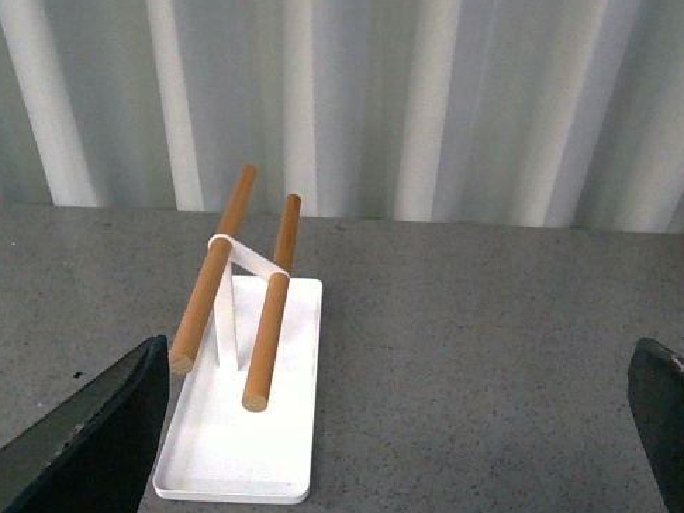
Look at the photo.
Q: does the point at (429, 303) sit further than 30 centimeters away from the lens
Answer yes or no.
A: Yes.
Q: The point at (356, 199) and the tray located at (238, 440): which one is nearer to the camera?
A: The tray located at (238, 440).
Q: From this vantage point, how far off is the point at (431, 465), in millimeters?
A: About 417 millimeters.
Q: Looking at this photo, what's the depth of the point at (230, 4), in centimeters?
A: About 58.7 centimeters.
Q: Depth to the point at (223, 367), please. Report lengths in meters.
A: About 0.488 meters.
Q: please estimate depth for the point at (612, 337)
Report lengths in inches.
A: About 21.5 inches.
